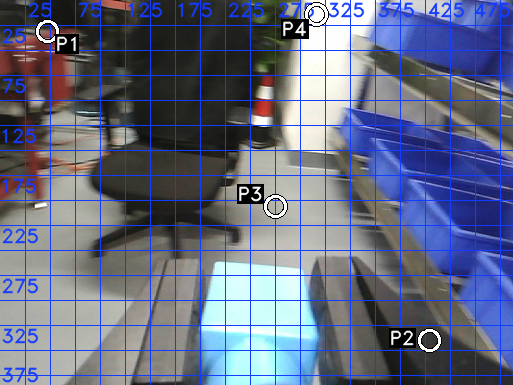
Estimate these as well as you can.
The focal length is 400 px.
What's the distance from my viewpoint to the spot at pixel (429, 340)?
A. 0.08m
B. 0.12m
A
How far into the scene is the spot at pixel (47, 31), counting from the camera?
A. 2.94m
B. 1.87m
B
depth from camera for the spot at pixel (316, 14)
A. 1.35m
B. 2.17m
B
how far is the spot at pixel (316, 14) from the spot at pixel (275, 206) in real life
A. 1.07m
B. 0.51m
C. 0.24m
A
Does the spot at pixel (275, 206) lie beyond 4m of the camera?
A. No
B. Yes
A
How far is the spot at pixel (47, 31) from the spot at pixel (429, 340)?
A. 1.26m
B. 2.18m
B
